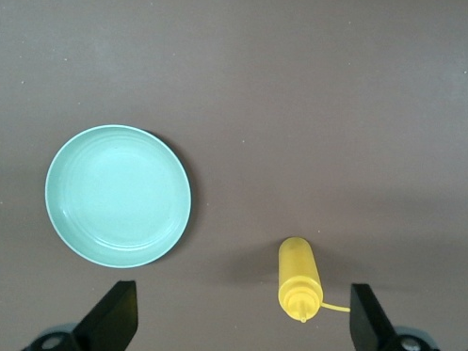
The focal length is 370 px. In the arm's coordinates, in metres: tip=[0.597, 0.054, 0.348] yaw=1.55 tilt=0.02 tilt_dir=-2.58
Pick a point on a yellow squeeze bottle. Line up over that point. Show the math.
Yellow squeeze bottle: pixel (300, 291)
Going straight down, the gripper lands at: (263, 177)
Error right in the picture ≈ 0.040 m
Error up in the picture ≈ -0.096 m
Picture right, in the arm's axes = (cos(yaw), sin(yaw)) = (cos(1.55), sin(1.55)) = (0.021, 1.000)
Picture up, in the arm's axes = (-sin(yaw), cos(yaw)) = (-1.000, 0.021)
Move = error right × picture right + error up × picture up = 0.040 × (0.021, 1.000) + (-0.096) × (-1.000, 0.021) = (0.097, 0.038) m
Goal = tip + move = (0.597, 0.054) + (0.097, 0.038) = (0.694, 0.092) m
Distance to move = √(0.097² + 0.038²) = 0.104 m
Already lined up (within 0.02 m)? 0.104 ≥ 0.02, so no
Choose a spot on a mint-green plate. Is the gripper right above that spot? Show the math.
Mint-green plate: pixel (116, 190)
Going straight down, the gripper lands at: (263, 177)
Error right in the picture ≈ -0.207 m
Error up in the picture ≈ -0.015 m
Picture right, in the arm's axes = (cos(yaw), sin(yaw)) = (cos(1.55), sin(1.55)) = (0.021, 1.000)
Picture up, in the arm's axes = (-sin(yaw), cos(yaw)) = (-1.000, 0.021)
Move = error right × picture right + error up × picture up = -0.207 × (0.021, 1.000) + (-0.015) × (-1.000, 0.021) = (0.011, -0.207) m
Goal = tip + move = (0.597, 0.054) + (0.011, -0.207) = (0.608, -0.153) m
Distance to move = √(0.011² + (-0.207)²) = 0.207 m
Lined up (within 0.02 m)? 0.207 ≥ 0.02, so no
